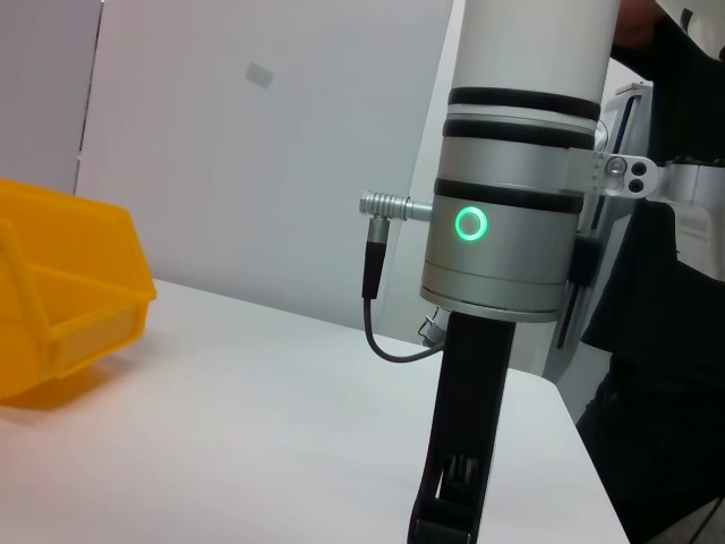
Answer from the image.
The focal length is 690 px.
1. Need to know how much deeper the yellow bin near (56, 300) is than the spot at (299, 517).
Approx. 0.15 meters
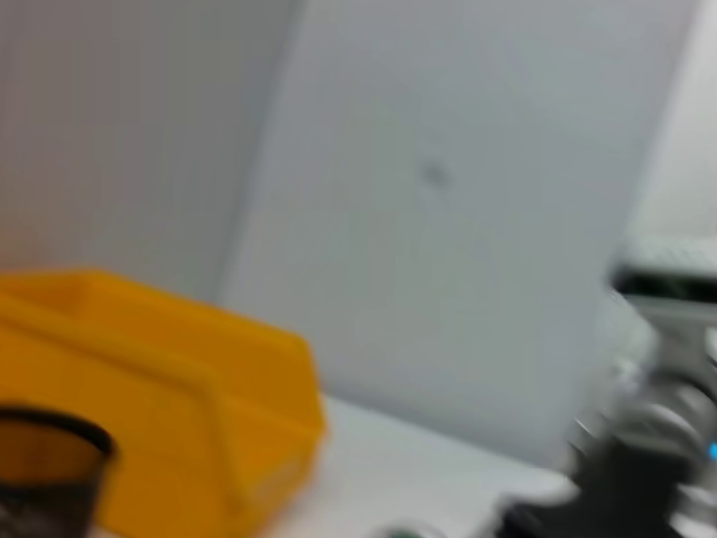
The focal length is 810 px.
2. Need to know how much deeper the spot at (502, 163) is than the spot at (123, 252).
Approx. 0.14 meters
